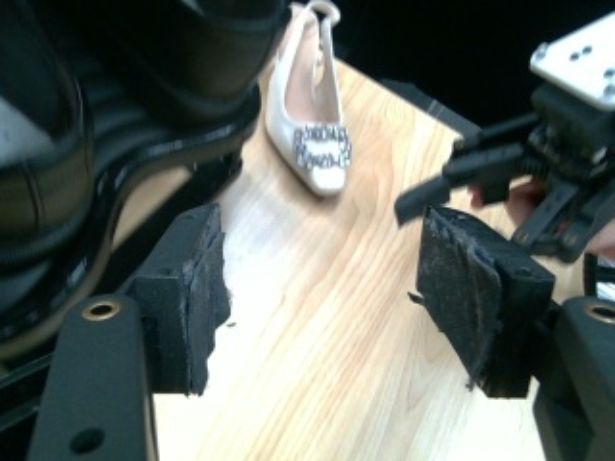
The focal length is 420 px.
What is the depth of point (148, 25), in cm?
22.3
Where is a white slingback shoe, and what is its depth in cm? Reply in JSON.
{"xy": [304, 110], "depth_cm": 43.8}
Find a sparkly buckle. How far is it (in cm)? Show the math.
Position in the image: (321, 145)
Endpoints: (293, 145), (350, 145)
Size in the image = 350 - 293 = 57 px
Real size ≈ 5.7 cm
Depth = focal length × real size / size in the image = 420 × 5.7 / 57 = 42.0 cm
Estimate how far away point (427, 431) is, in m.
0.314
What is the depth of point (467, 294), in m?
0.086
